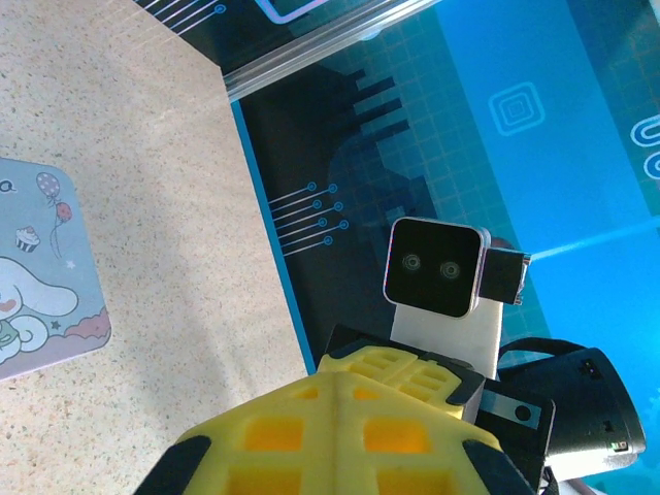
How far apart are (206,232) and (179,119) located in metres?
0.18

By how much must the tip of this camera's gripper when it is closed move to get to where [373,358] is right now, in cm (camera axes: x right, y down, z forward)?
(1.6, 0.9, 6.2)

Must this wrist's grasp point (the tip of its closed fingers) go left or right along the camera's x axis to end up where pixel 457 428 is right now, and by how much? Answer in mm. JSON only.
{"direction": "right", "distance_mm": 20}

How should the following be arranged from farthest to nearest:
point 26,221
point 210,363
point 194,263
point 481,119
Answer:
1. point 481,119
2. point 194,263
3. point 210,363
4. point 26,221

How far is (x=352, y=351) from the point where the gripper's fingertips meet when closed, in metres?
0.07

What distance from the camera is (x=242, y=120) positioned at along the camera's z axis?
0.83m

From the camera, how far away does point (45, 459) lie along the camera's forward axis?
0.28m

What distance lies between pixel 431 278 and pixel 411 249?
0.054 ft

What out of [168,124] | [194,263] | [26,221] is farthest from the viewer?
[168,124]

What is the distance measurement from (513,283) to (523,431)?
0.202 feet

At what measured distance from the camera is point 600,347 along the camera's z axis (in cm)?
62.6

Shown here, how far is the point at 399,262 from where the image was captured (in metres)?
0.19

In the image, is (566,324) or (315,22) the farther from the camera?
(315,22)

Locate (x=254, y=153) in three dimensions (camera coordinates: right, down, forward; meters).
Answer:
(-0.157, -0.194, 0.831)

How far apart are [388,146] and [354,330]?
60.3cm

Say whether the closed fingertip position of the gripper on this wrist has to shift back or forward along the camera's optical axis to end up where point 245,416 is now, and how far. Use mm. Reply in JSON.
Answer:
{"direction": "back", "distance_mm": 24}

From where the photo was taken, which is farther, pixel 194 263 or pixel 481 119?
pixel 481 119

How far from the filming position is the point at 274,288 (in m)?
0.70

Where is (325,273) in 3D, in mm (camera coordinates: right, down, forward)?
(-9, 52, 774)

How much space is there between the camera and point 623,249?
0.62m

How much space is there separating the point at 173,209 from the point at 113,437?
10.64 inches

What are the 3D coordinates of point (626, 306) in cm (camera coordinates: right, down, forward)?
(46.1, 9.3, 61.7)

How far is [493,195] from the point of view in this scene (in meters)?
0.69

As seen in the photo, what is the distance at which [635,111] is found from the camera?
2.045ft

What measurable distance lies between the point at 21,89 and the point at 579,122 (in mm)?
745

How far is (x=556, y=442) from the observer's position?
20.8cm

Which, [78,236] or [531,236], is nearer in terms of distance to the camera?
[78,236]
